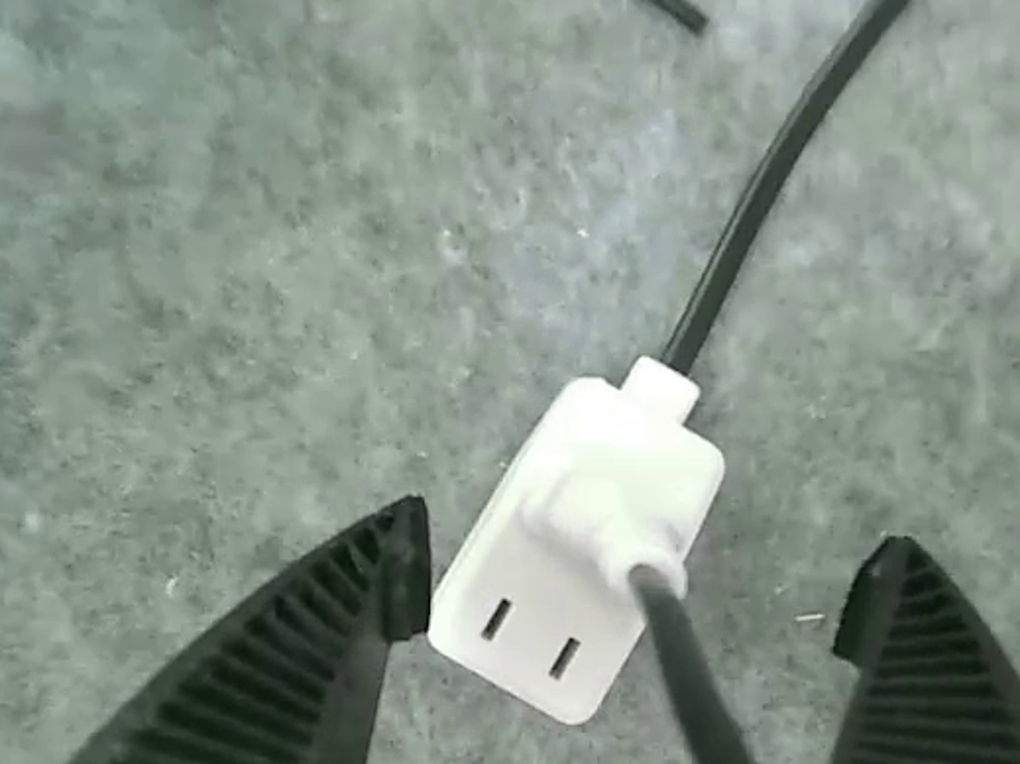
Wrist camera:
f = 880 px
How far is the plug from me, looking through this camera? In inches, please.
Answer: 5.3
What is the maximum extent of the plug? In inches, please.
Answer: 2.3
